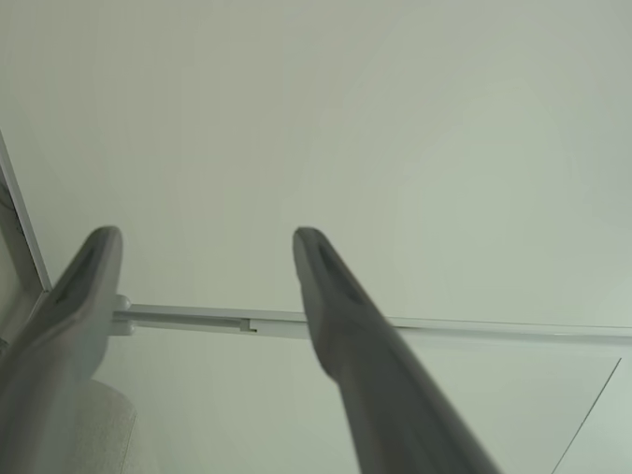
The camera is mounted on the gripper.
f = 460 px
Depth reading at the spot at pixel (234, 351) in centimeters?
100.7 cm.
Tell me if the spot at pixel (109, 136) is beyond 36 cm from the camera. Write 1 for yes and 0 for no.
1
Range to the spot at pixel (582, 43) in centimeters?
65.9 cm.
